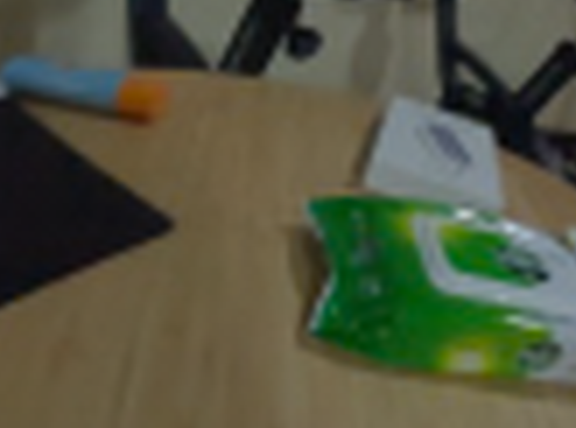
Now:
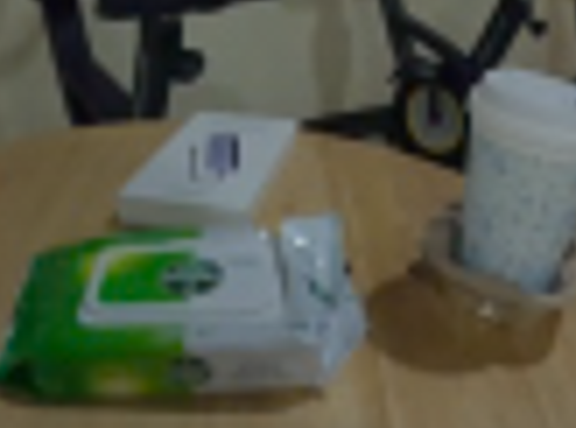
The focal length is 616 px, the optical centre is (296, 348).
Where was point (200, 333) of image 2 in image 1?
[558, 322]
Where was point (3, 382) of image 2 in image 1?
[329, 336]
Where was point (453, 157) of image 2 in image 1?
hidden
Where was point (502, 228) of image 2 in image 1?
out of view
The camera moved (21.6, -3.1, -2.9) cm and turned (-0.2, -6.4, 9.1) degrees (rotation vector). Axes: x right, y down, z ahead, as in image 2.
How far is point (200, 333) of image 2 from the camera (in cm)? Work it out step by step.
In image 1: (558, 322)
Lens distortion: too large to triangulate
Depth by eye: about 31.5 cm
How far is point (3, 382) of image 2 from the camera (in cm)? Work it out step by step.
In image 1: (329, 336)
Lens distortion: too large to triangulate
Depth by eye: about 33.1 cm
